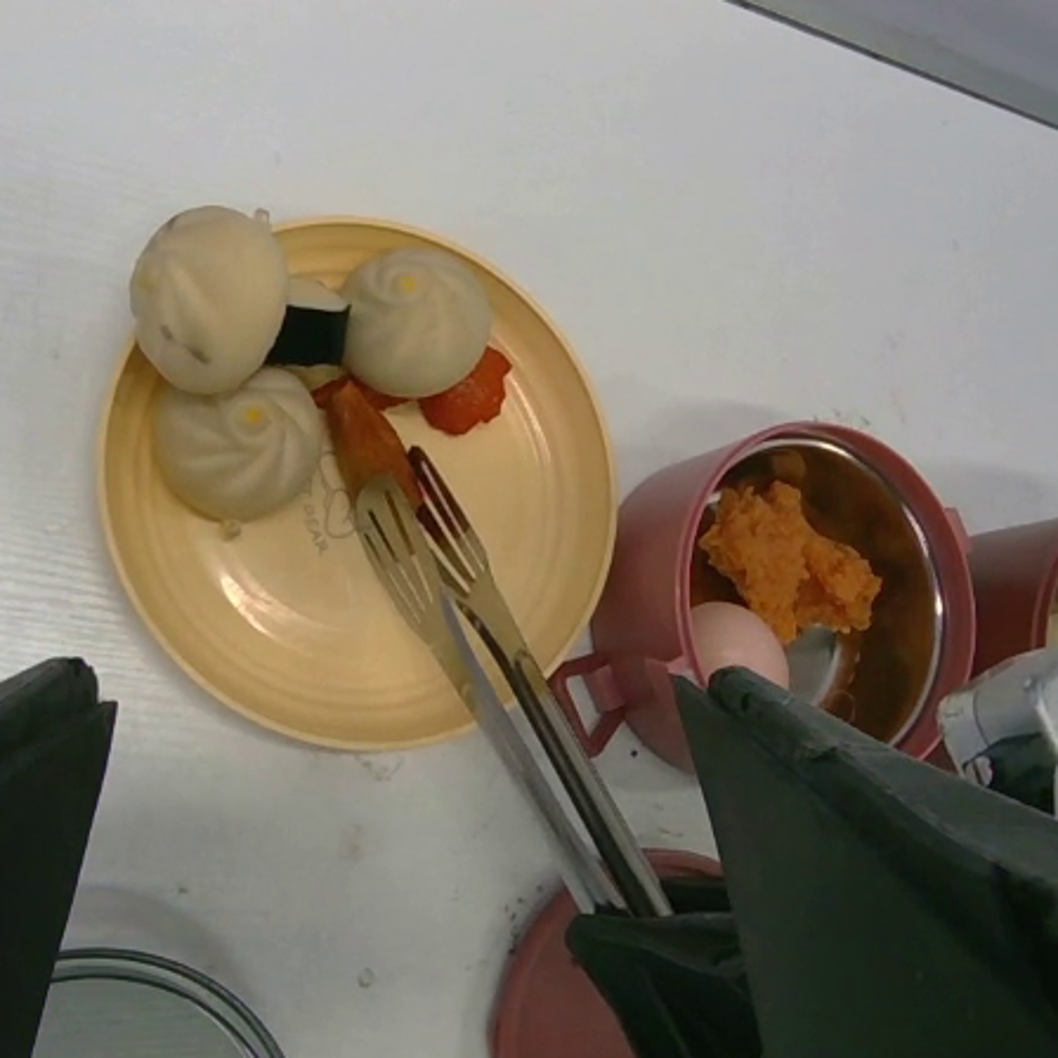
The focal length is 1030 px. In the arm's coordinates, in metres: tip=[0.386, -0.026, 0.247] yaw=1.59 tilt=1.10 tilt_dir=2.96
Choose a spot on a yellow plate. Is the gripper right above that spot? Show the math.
Yellow plate: pixel (260, 603)
Where the gripper would land: (179, 720)
Gap right in the picture ~ 0.027 m
Gap up in the picture ~ 0.043 m
Picture right, in the arm's axes = (cos(yaw), sin(yaw)) = (cos(1.59), sin(1.59)) = (-0.019, 1.000)
Picture up, in the arm's axes = (-sin(yaw), cos(yaw)) = (-1.000, -0.019)
Move = gap right * picture right + gap up * picture up = 0.027 * (-0.019, 1.000) + 0.043 * (-1.000, -0.019) = (-0.044, 0.026) m
Target = tip + move = (0.386, -0.026) + (-0.044, 0.026) = (0.342, 0.000) m
Distance to move = sqrt((-0.044)**2 + 0.026**2) = 0.051 m
Lined up (within 0.02 m)? 0.051 >= 0.02, so no
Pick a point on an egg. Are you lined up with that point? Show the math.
Egg: pixel (735, 638)
Where the gripper would land: (179, 720)
Gap right in the picture ~ 0.209 m
Gap up in the picture ~ 0.035 m
Picture right, in the arm's axes = (cos(yaw), sin(yaw)) = (cos(1.59), sin(1.59)) = (-0.019, 1.000)
Picture up, in the arm's axes = (-sin(yaw), cos(yaw)) = (-1.000, -0.019)
Move = gap right * picture right + gap up * picture up = 0.209 * (-0.019, 1.000) + 0.035 * (-1.000, -0.019) = (-0.039, 0.208) m
Target = tip + move = (0.386, -0.026) + (-0.039, 0.208) = (0.347, 0.182) m
Distance to move = sqrt((-0.039)**2 + 0.208**2) = 0.212 m
Lined up (within 0.02 m)? 0.212 >= 0.02, so no
